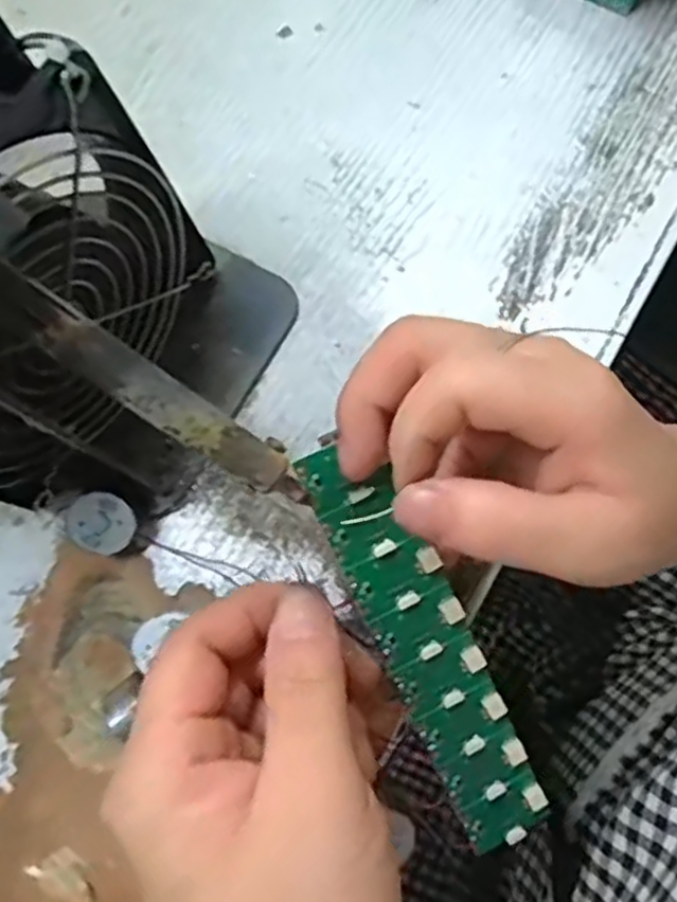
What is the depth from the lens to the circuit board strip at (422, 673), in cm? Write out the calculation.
Edges: (332, 444), (521, 841)
Real size parallel to the image plane ≈ 14.7 cm
Size in the image = √((521 - 332)² + (841 - 444)²) = 440 px
Focal length ≈ 750 px
Depth = focal length × real size / size in the image = 750 × 14.7 / 440 = 25.1 cm
